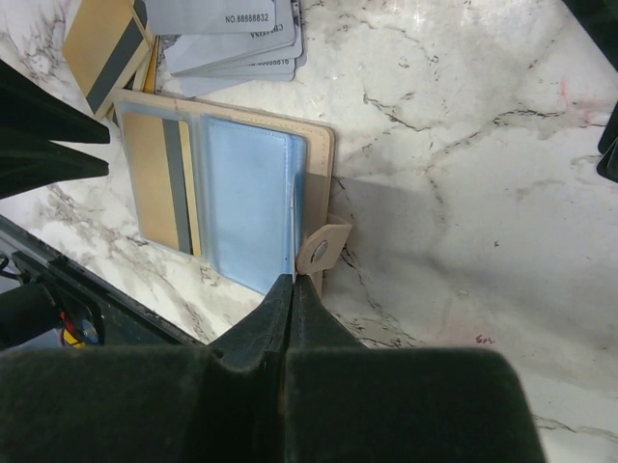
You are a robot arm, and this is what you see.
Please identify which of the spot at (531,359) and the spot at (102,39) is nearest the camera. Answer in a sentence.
The spot at (531,359) is nearer.

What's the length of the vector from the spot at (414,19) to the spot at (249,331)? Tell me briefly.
Around 11.7 cm.

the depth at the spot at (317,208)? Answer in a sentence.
The spot at (317,208) sits about 17.9 cm away.

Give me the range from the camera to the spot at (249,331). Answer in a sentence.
The camera is 8.9 cm from the spot at (249,331).

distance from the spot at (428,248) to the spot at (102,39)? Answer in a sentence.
That's roughly 22.2 cm.

